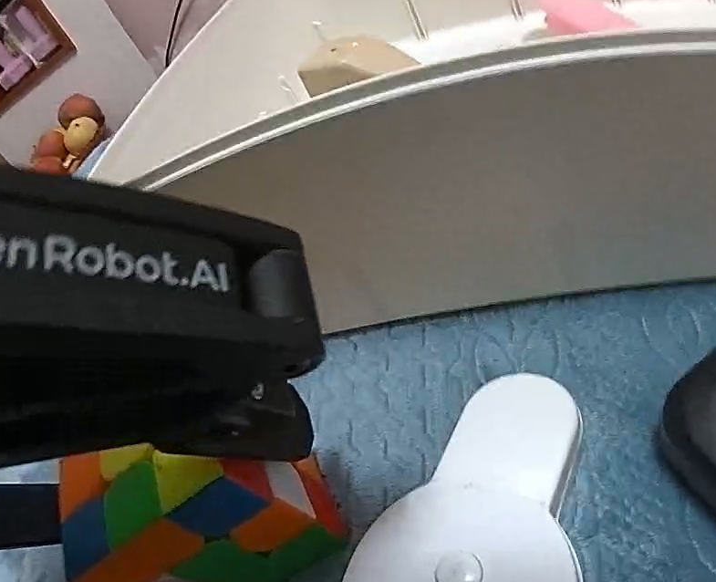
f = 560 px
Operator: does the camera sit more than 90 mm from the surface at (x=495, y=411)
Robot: yes
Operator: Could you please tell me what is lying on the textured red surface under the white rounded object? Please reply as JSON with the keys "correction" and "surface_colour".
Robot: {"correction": "The textured surface under the white rounded object is blue, not red.", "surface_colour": "blue"}
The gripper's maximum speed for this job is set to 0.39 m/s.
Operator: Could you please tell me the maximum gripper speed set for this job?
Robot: 0.39 m/s
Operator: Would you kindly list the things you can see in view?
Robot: A black gripper, a multicoloured puzzle cube, a white rounded object, a dark object at the right edge, a pale curved container with beige and pink items, and some round brown and yellowish objects in the background.
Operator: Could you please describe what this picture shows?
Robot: A black gripper marked with lettering ending in "Robot.AI" reaches over a colourful puzzle cube on a textured blue surface, beside a white rounded object and in front of a large pale curved container.
